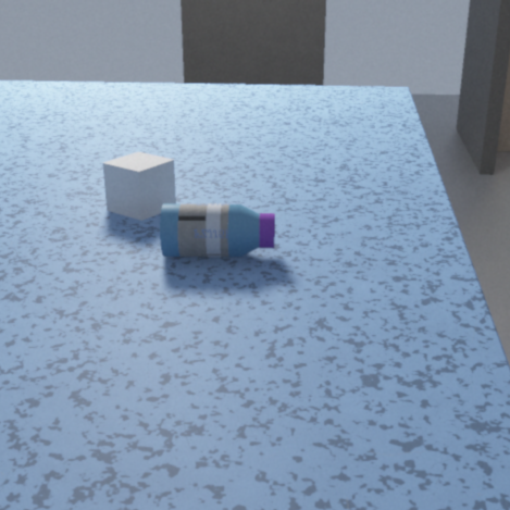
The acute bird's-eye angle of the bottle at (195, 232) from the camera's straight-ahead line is 88°.
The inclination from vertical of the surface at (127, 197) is 0°.
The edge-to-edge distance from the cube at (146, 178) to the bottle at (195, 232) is 2.8 in.
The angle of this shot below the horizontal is 23°.
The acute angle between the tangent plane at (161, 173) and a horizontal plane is 90°.
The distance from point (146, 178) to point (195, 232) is 5.0 in.
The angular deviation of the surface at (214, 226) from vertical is 29°.
